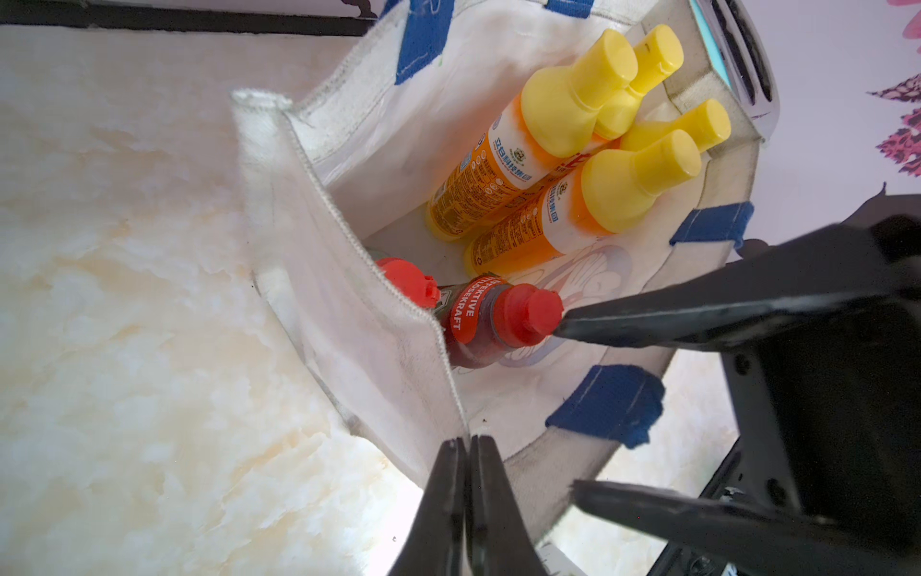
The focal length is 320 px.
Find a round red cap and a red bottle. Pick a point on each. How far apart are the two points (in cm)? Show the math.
Round red cap: at (529, 306), depth: about 15.6 cm
Red bottle: at (494, 317), depth: about 17.3 cm
Offset in the image plane: about 1.7 cm
Depth offset = 17.3 - 15.6 = 1.7 cm
Straight-line distance = sqrt(offset in the image plane^2 + depth offset^2) = sqrt(1.7^2 + 1.7^2) = 2.4 cm
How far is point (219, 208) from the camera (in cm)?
27.9
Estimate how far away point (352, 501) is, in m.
0.280
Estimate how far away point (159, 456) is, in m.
0.232
